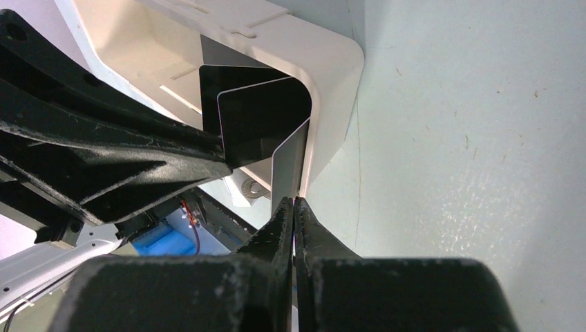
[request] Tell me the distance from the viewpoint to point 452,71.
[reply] ~5.6 inches.
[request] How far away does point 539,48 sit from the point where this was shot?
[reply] ~4.6 inches.
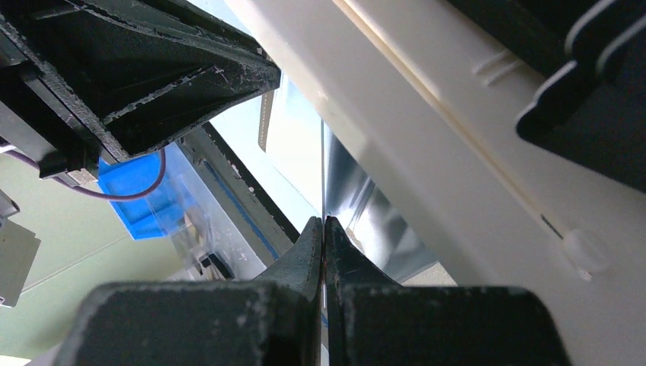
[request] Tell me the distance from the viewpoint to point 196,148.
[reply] ~14.9 inches.
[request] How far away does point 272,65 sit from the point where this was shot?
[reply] ~6.1 inches.
